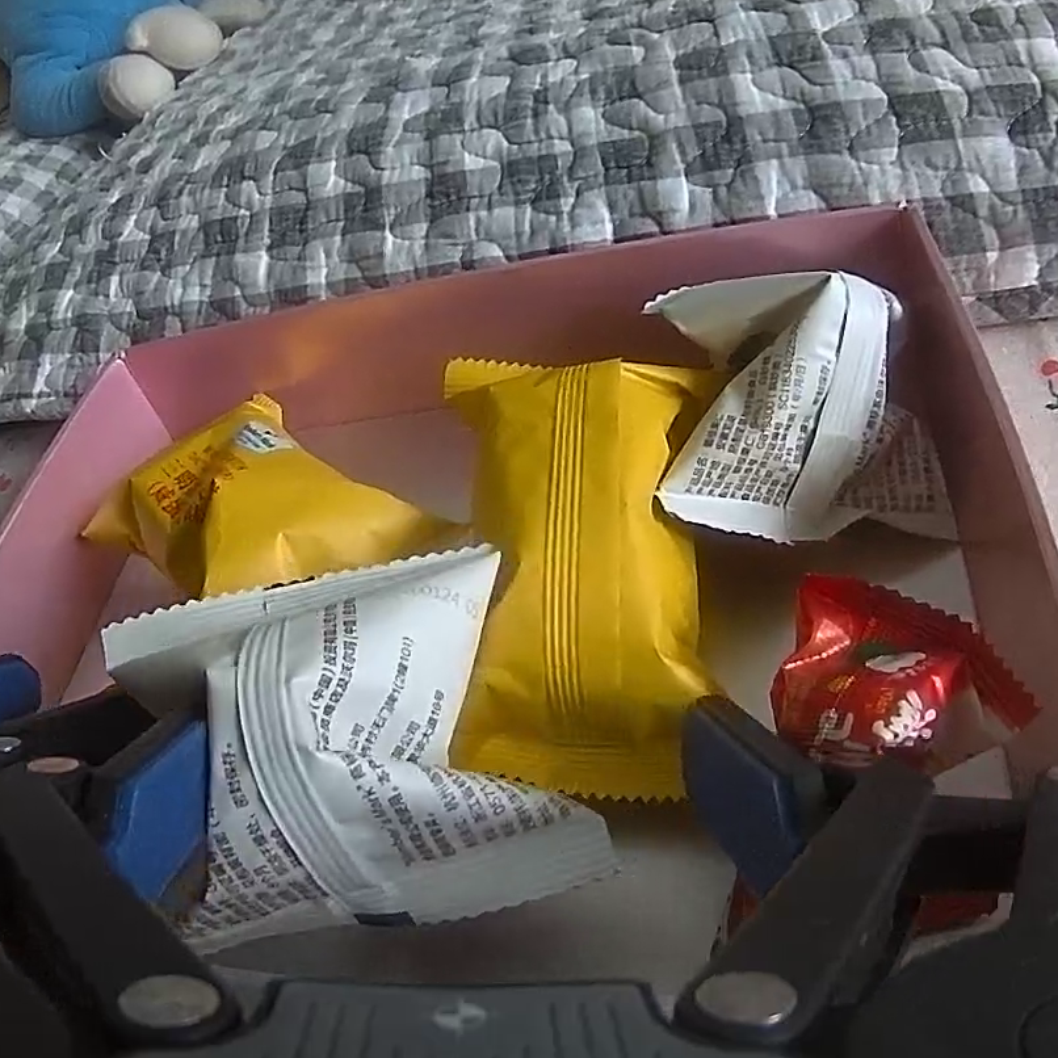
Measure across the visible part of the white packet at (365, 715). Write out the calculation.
True span ~ 5.1 cm
Endpoints: (336, 578), (410, 923)
Apparent span = sqrt((410 - 336)**2 + (923 - 578)**2) = 353 px
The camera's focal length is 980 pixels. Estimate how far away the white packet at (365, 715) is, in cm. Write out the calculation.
Depth = focal length * true span / apparent span = 980 * 5.1 / 353 = 14.2 cm
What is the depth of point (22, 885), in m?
0.070
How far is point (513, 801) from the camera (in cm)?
13.2
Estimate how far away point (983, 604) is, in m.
0.178
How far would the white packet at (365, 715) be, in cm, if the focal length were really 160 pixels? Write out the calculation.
Depth = focal length * true span / apparent span = 160 * 5.1 / 353 = 2.3 cm
